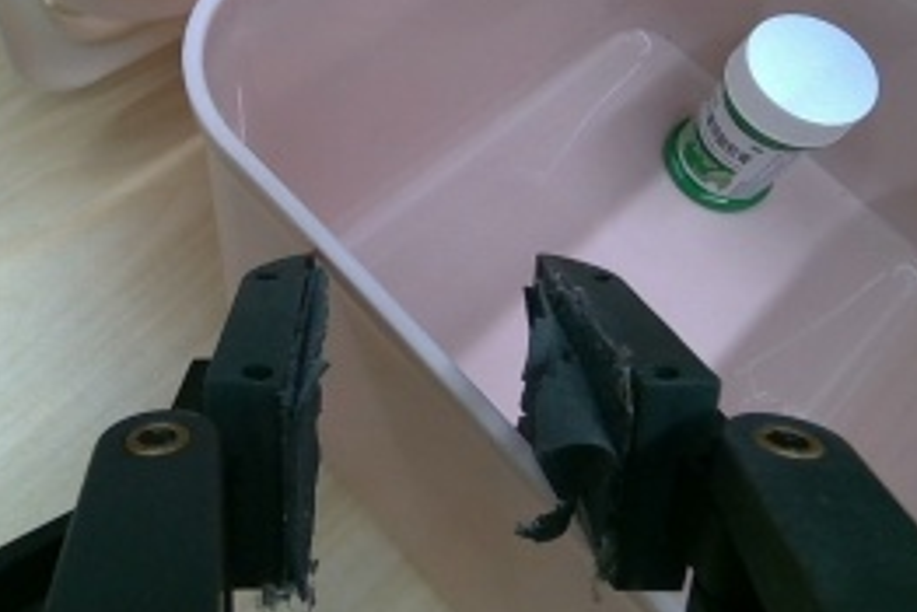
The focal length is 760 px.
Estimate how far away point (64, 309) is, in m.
0.224
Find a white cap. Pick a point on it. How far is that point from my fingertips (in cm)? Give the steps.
Where the fingertips would meet: at (424, 333), depth ≈ 11.4 cm
White cap: at (799, 71), depth ≈ 21.9 cm
Forward = object depth - fingertip depth = 21.9 - 11.4 = 10.5 cm
Right of the fingertips ≈ 11.8 cm
Down from the fingertips ≈ -6.9 cm
Distance = √(forward² + right² + down²) = √(10.5² + 11.8² + (-6.9)²) = 17.2 cm
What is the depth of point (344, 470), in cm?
19.7
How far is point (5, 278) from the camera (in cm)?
22.6
